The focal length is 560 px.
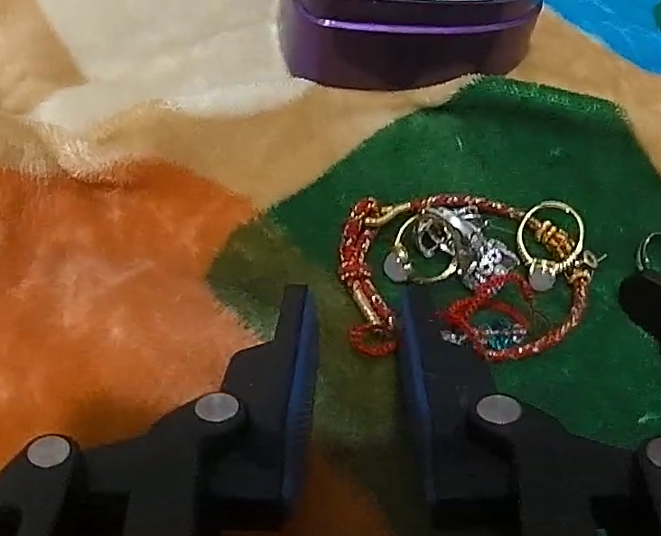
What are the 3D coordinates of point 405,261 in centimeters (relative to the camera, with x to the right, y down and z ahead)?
(1.9, -0.2, 14.2)

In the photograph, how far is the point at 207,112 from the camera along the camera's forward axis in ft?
0.518

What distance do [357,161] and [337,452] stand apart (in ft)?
0.289

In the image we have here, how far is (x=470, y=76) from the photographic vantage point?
177mm

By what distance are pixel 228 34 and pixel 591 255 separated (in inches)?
5.69

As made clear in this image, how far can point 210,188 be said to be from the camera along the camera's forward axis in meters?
0.149

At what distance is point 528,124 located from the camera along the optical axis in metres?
0.173

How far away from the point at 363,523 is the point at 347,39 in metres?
0.133

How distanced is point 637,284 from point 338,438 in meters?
0.095

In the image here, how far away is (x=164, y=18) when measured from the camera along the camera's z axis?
0.604 ft

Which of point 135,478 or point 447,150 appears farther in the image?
point 447,150

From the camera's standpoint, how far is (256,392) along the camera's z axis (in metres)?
0.091

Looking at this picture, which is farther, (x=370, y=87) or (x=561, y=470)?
(x=370, y=87)

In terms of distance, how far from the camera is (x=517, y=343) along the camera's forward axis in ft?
0.449

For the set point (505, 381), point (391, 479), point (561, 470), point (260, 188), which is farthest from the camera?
point (260, 188)

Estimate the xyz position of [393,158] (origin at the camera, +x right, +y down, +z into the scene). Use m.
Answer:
(0.019, -0.033, 0.165)

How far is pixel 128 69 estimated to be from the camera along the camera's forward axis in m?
0.169

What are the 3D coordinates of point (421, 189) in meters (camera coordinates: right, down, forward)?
(0.027, -0.023, 0.160)

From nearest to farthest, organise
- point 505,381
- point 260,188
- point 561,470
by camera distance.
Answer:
1. point 561,470
2. point 505,381
3. point 260,188

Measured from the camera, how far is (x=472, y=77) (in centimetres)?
17.6

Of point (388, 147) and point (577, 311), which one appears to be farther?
point (388, 147)

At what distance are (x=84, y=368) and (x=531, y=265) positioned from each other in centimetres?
11.5

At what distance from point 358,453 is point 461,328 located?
0.045 m
